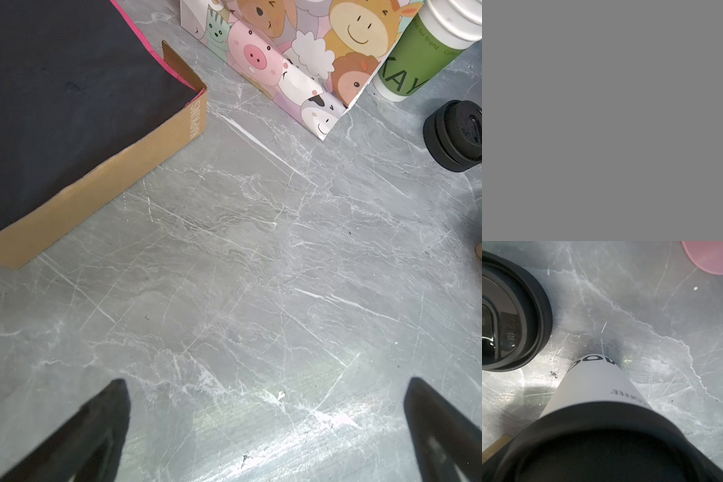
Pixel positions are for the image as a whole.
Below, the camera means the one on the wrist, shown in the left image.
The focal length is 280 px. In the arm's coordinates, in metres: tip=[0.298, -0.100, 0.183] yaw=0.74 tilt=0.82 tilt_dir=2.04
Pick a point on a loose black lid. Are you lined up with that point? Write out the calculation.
Loose black lid: at (459, 135)
Where the gripper would land if lowered vertically: (216, 356)
Gap right in the image ≈ 0.288 m
Gap up in the image ≈ 0.242 m
Image right, in the arm's axes = (cos(yaw), sin(yaw)) = (cos(0.74), sin(0.74)) = (0.738, 0.674)
Image up, in the arm's axes = (-sin(yaw), cos(yaw)) = (-0.674, 0.738)
Move = gap right · image right + gap up · image up = 0.288 · (0.738, 0.674) + 0.242 · (-0.674, 0.738) = (0.049, 0.373) m
New position = tip + move = (0.298, -0.100) + (0.049, 0.373) = (0.347, 0.273) m
Length of the move = √(0.049² + 0.373²) = 0.376 m
Lined up (within 0.02 m)? 0.376 ≥ 0.02, so no
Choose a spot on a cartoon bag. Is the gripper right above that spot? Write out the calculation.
Cartoon bag: at (295, 42)
Where the gripper would land if lowered vertically: (216, 356)
Gap right in the image ≈ 0.048 m
Gap up in the image ≈ 0.259 m
Image right, in the arm's axes = (cos(yaw), sin(yaw)) = (cos(0.74), sin(0.74)) = (0.738, 0.674)
Image up, in the arm's axes = (-sin(yaw), cos(yaw)) = (-0.674, 0.738)
Move = gap right · image right + gap up · image up = 0.048 · (0.738, 0.674) + 0.259 · (-0.674, 0.738) = (-0.139, 0.223) m
New position = tip + move = (0.298, -0.100) + (-0.139, 0.223) = (0.159, 0.123) m
Length of the move = √((-0.139)² + 0.223²) = 0.263 m
Lined up (within 0.02 m)? 0.263 ≥ 0.02, so no
